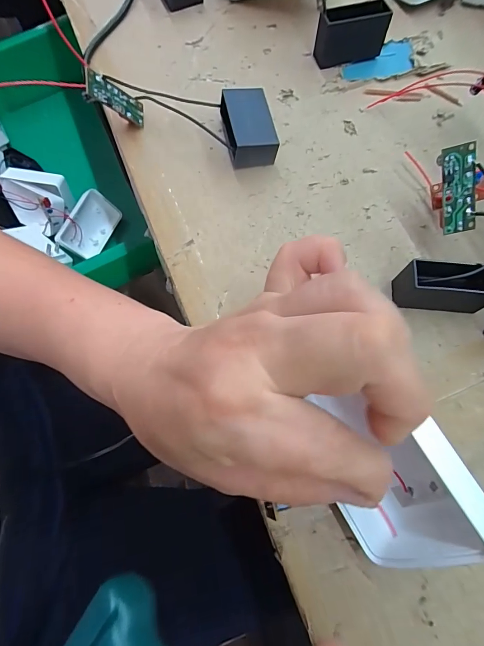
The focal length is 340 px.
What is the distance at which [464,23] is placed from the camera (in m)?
0.281

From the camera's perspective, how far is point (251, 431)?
10.3 cm

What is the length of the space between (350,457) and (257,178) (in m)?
0.189

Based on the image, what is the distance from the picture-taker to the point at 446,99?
0.251 meters

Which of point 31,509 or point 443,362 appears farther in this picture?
point 31,509

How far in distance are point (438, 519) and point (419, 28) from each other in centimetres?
34.8

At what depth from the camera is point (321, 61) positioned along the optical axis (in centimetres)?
26.2

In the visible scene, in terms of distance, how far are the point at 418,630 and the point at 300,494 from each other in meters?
0.105

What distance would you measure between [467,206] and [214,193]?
14.8cm

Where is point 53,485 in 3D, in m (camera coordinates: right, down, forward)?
(-0.170, 0.146, 0.309)

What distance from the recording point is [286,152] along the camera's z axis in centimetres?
23.8

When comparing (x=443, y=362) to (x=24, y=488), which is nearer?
(x=443, y=362)

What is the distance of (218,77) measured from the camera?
262 millimetres

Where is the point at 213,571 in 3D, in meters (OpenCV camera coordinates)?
(-0.025, 0.212, 0.292)

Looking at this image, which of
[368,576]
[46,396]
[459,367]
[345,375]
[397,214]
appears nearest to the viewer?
[345,375]

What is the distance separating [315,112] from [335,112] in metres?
0.014

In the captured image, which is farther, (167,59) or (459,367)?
(167,59)

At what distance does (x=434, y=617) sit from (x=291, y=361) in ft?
0.524

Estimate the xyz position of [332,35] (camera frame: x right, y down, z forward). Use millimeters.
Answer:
(64, -203, 244)

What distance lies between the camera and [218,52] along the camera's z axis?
0.266 metres

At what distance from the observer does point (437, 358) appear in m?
0.196

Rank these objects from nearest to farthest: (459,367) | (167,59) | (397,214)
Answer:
1. (459,367)
2. (397,214)
3. (167,59)

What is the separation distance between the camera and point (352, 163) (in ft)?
0.772
